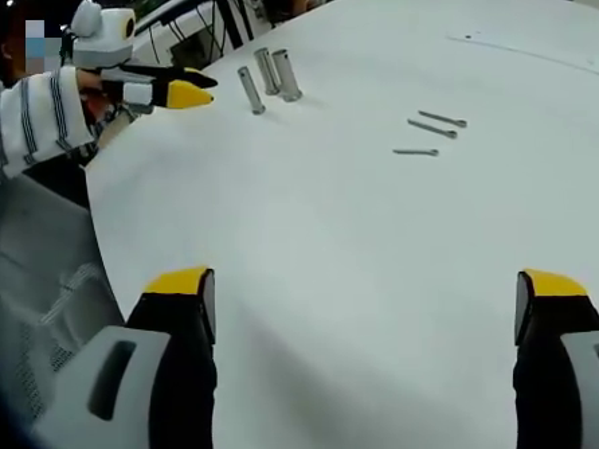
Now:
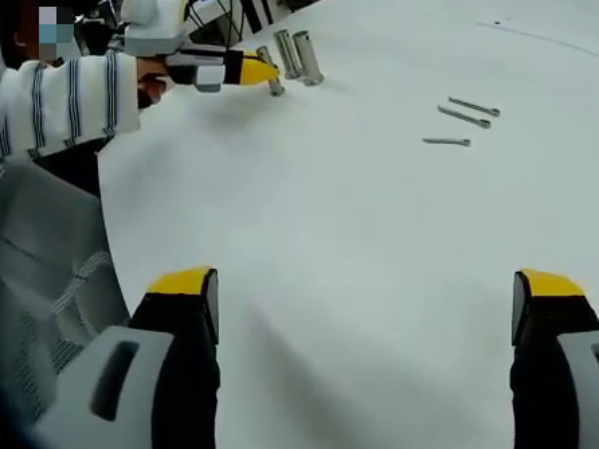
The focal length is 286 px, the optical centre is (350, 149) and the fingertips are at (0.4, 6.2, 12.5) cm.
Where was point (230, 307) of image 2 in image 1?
[225, 310]
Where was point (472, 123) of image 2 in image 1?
[439, 133]
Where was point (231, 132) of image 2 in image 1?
[214, 147]
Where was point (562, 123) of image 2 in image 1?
[529, 130]
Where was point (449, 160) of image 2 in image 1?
[421, 171]
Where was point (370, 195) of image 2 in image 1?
[345, 203]
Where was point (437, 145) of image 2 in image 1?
[407, 156]
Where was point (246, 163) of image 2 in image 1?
[229, 176]
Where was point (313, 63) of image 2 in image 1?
[291, 80]
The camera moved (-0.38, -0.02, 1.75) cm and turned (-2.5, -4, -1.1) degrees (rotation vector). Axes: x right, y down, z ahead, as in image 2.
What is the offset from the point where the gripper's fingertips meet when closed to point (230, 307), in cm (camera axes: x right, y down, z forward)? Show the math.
In image 1: (225, 310)
Lens distortion: too large to triangulate
Depth: about 15.6 cm
Right of the camera: about -8.0 cm
Down from the camera: about 10.5 cm
Offset = (right, down, depth) - fingertips = (-8.0, 10.5, 15.6) - (0.4, 6.2, 12.5) = (-8.4, 4.3, 3.1) cm
Between the fingers? no
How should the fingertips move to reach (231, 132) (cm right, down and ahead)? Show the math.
In image 1: (214, 147)
Lens distortion: small
With the camera's turn undone = (214, 147) rotated by (2.5, 4, 1.1) degrees = (238, 132)
Disparity in x = 238 - 231 = 7 px, too small to triangulate
Depth: about 30.6 cm
Right of the camera: about -13.6 cm
Down from the camera: about -1.9 cm
Offset = (right, down, depth) - fingertips = (-13.6, -1.9, 30.6) - (0.4, 6.2, 12.5) = (-14.0, -8.1, 18.1) cm
Between the fingers? no
